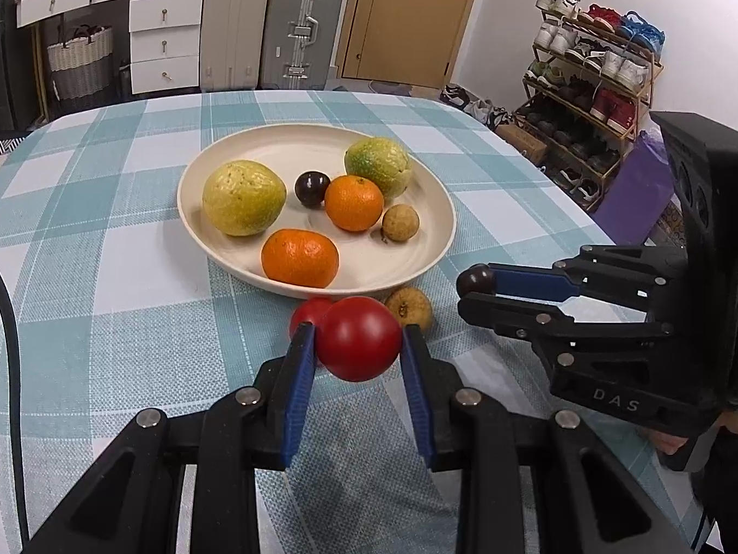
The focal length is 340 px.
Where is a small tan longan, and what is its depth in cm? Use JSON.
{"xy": [400, 222], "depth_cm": 25.6}
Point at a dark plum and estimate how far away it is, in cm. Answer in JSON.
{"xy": [311, 188], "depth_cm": 26.6}
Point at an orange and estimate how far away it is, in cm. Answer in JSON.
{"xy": [354, 201], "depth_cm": 24.6}
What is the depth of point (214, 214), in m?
0.211
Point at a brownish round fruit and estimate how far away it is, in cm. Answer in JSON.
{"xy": [408, 307], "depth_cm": 19.4}
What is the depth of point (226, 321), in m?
0.191
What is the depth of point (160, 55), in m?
1.315
